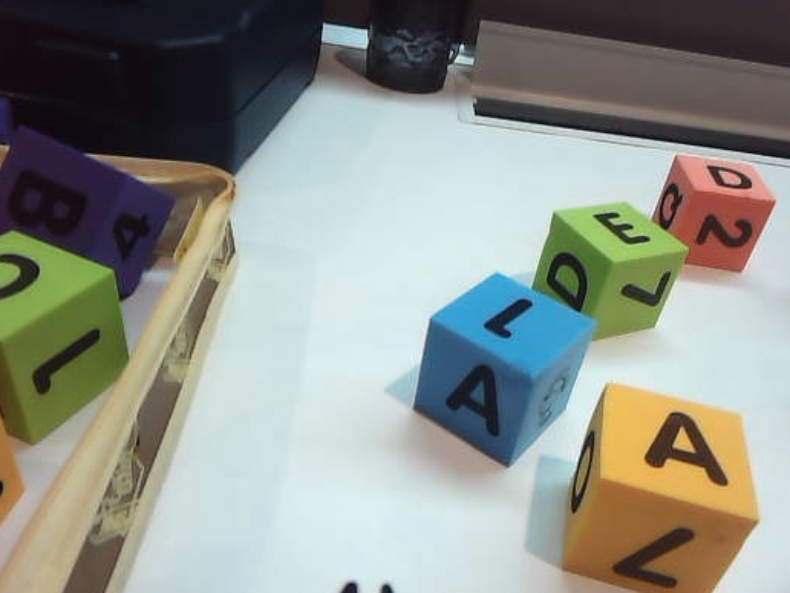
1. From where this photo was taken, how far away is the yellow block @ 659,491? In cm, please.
21.8 cm
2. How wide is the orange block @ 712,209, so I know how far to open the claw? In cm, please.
6.7 cm
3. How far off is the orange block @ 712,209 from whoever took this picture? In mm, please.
420 mm
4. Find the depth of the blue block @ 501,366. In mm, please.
262 mm
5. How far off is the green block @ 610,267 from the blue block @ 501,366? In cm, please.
10.2 cm
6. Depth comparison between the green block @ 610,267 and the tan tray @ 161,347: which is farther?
The green block
